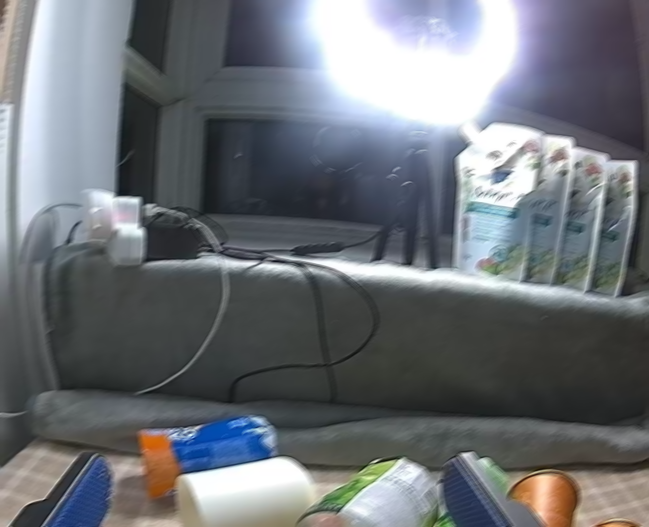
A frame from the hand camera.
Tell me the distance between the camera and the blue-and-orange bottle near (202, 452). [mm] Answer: about 329 mm
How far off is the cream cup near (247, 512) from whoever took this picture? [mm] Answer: about 258 mm
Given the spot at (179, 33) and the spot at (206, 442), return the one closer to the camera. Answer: the spot at (206, 442)
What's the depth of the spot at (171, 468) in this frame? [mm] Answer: about 311 mm
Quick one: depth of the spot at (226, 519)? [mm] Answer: about 247 mm
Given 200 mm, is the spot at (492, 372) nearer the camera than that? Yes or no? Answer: no
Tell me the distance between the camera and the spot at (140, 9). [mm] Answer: about 949 mm
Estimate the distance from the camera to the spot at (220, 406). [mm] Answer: about 423 mm
